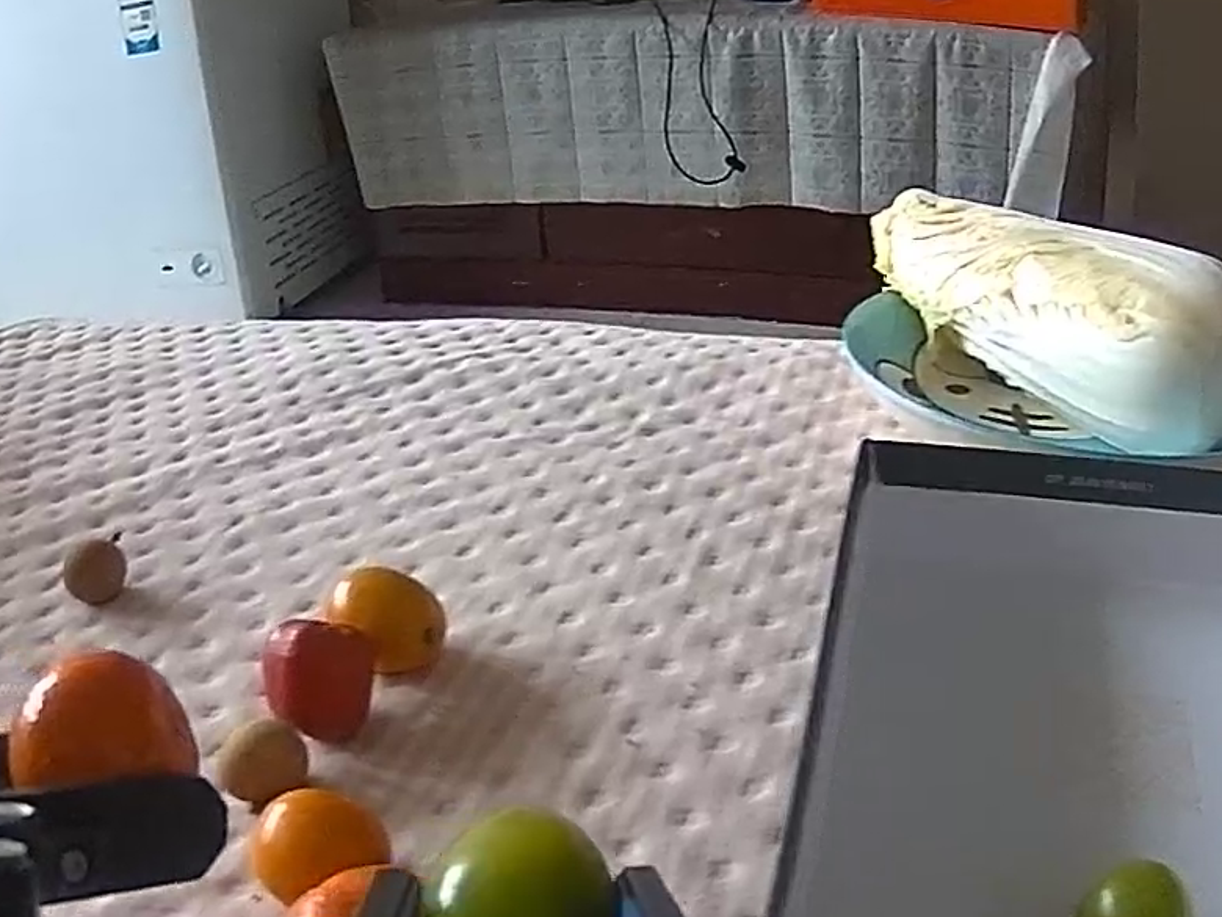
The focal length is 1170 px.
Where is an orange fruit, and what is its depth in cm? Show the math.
Position in the image: (389, 616)
Opposite edges: (345, 574), (435, 663)
Size in the image = sqrt((435 - 345)**2 + (663 - 574)**2) = 127 px
Real size ~ 3.9 cm
Depth = focal length * real size / size in the image = 1170 * 3.9 / 127 = 35.9 cm
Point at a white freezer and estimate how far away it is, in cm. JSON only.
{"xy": [91, 94], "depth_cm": 174.9}
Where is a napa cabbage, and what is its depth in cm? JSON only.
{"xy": [1080, 320], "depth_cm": 39.8}
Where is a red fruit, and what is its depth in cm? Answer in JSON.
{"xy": [317, 676], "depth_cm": 31.9}
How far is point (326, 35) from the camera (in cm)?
198.3
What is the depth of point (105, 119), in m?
1.771
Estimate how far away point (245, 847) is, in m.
0.300
